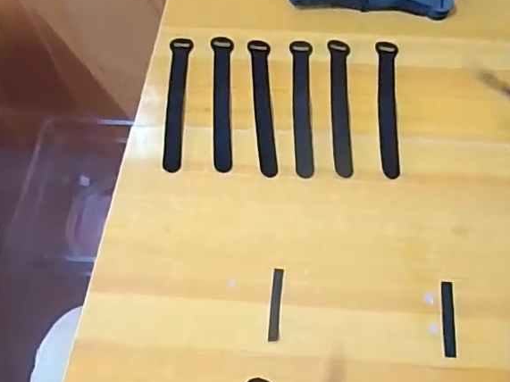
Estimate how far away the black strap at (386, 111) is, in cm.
56.2
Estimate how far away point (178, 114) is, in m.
0.570
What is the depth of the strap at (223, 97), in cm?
57.3
